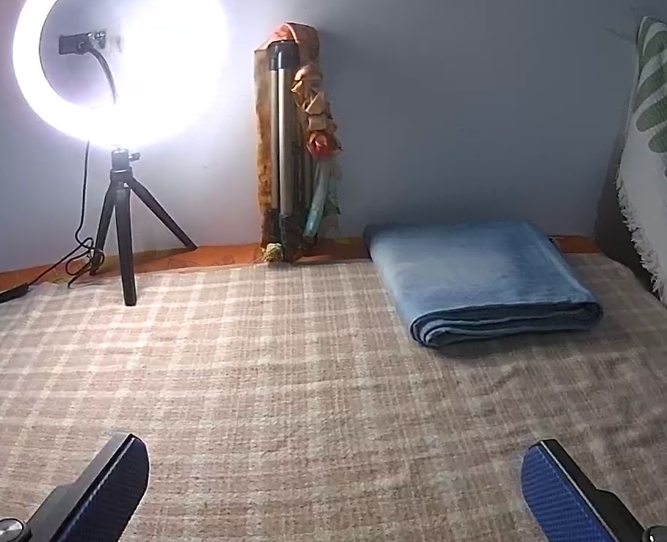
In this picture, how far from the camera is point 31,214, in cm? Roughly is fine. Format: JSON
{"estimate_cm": 60}

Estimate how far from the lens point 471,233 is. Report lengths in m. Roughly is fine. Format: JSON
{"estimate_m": 0.63}

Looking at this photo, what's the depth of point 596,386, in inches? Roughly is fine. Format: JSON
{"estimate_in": 15}

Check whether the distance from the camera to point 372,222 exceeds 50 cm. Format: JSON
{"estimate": true}

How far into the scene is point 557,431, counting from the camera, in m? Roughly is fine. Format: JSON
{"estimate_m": 0.34}

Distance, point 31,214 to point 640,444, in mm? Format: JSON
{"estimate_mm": 842}

